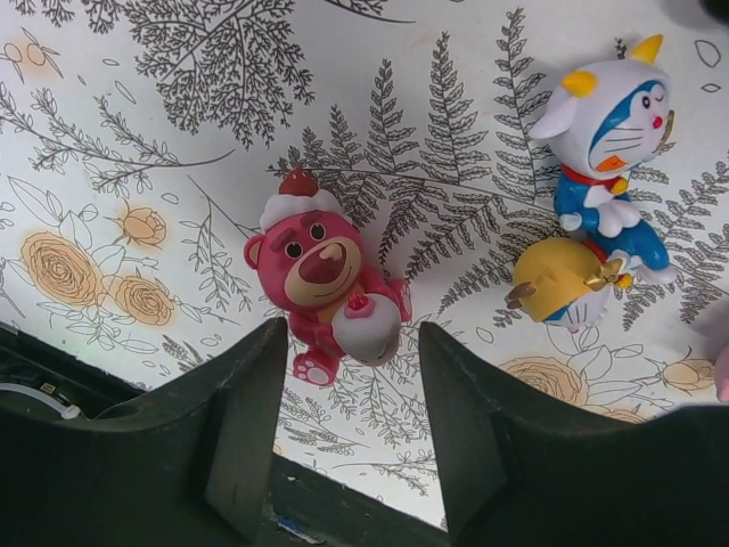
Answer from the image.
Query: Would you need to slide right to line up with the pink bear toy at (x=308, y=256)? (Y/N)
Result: N
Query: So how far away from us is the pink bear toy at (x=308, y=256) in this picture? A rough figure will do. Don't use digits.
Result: Five inches
